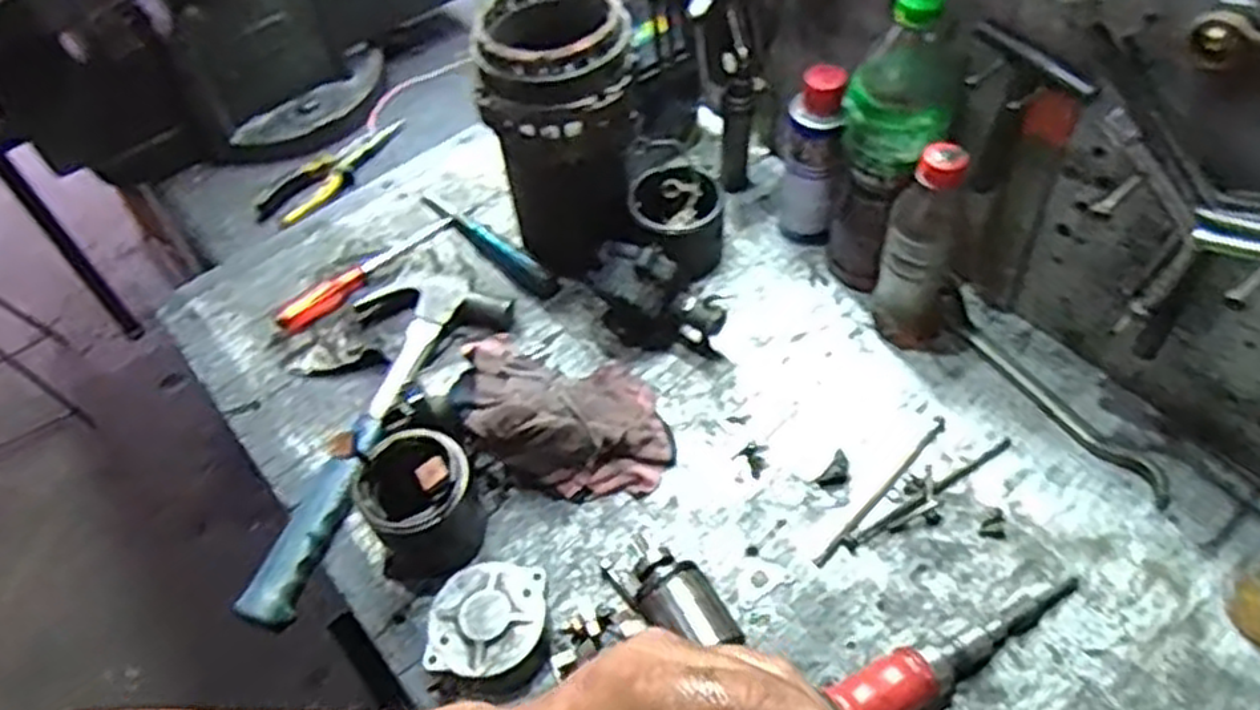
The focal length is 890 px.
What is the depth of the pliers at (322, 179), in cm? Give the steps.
Opposite edges: (256, 217), (405, 123)
Real span parallel to the image plane ≈ 19.5 cm
Span in pixels = √((405 - 256)² + (217 - 123)²) = 176 px
Distance from the camera = focal length · real span / span in pixels = 890 · 19.5 / 176 = 98.6 cm
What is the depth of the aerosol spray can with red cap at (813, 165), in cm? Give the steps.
Opposite edges: (818, 63), (804, 244)
Real span parallel to the image plane ≈ 16.0 cm
Span in pixels = √((818 - 804)² + (244 - 63)²) = 182 px
Distance from the camera = focal length · real span / span in pixels = 890 · 16.0 / 182 = 78.2 cm
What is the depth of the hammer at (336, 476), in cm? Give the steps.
Opposite edges: (471, 287), (233, 610)
Real span parallel to the image plane ≈ 33.0 cm
Span in pixels = √((471 - 233)² + (610 - 287)²) = 401 px
Distance from the camera = focal length · real span / span in pixels = 890 · 33.0 / 401 = 73.2 cm
